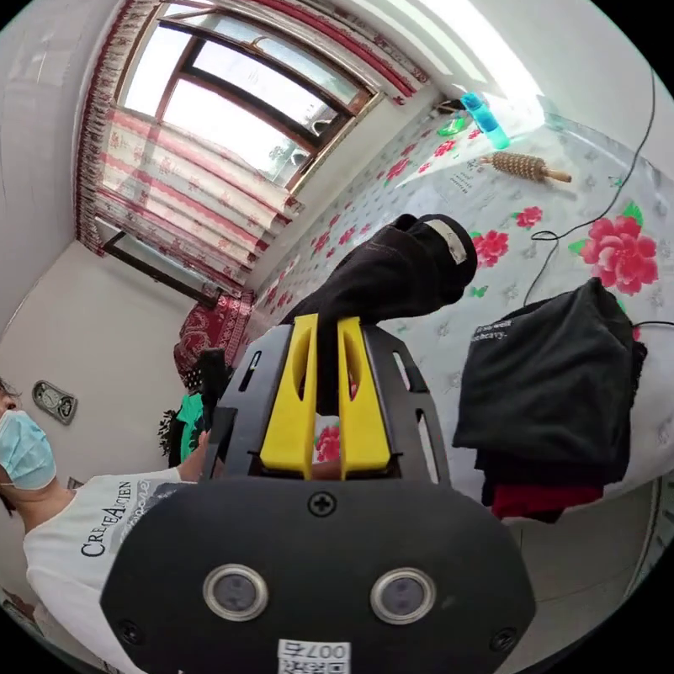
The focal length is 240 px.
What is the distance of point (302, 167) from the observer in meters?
1.758

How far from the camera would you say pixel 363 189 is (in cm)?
153.2

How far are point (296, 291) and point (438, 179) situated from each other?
3.940 feet

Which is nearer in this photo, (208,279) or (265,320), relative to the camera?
(265,320)

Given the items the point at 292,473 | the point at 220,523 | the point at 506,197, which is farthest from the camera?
the point at 506,197

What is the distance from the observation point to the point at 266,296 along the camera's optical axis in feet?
8.027

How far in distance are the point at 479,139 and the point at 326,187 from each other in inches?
52.85

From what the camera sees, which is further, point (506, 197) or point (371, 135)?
point (371, 135)

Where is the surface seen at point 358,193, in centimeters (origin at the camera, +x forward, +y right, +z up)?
(157.4, 18.1, 106.0)

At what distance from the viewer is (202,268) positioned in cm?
237.6

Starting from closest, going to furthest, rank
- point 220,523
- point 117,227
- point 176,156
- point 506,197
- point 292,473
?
point 220,523
point 292,473
point 506,197
point 176,156
point 117,227

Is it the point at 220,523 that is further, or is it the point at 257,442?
the point at 257,442

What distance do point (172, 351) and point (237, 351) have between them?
85.6 centimetres

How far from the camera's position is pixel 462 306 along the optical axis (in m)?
0.567

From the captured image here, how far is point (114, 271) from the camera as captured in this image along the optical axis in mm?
2050

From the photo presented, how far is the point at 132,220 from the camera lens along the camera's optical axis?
1.769 metres

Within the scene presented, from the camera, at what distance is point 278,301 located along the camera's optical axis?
1.989 m

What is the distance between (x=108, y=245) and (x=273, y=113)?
2.139 m

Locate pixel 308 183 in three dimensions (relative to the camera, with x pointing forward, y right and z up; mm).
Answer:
(1731, -220, 1293)

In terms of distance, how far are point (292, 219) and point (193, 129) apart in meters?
1.220

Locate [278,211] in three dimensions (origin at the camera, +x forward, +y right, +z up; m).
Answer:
(1.879, -0.502, 1.112)

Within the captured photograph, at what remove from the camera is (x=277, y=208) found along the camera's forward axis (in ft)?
6.056

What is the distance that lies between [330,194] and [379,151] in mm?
571
